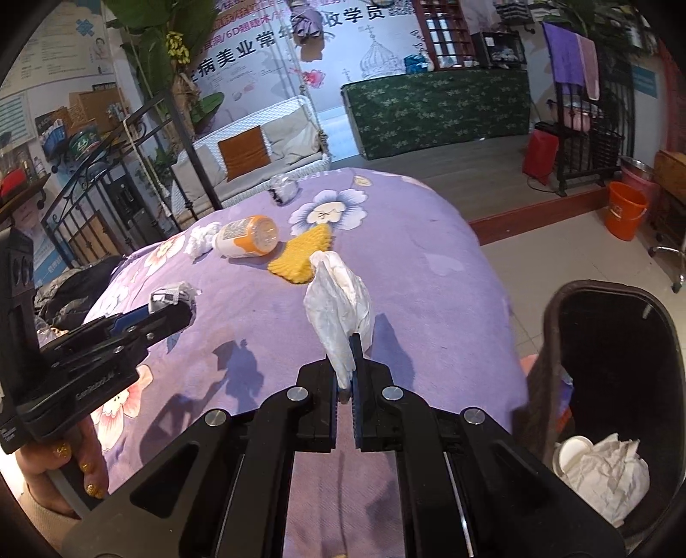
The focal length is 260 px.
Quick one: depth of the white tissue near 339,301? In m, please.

0.14 meters

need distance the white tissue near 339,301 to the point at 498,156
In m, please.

2.25 meters

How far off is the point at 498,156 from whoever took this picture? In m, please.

1.71 meters

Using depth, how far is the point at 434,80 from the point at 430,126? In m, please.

0.48 meters

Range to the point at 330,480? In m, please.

0.14 meters

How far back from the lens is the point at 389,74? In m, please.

2.12 meters

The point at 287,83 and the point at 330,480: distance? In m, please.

2.95 meters

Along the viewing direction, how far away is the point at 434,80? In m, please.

1.81 meters

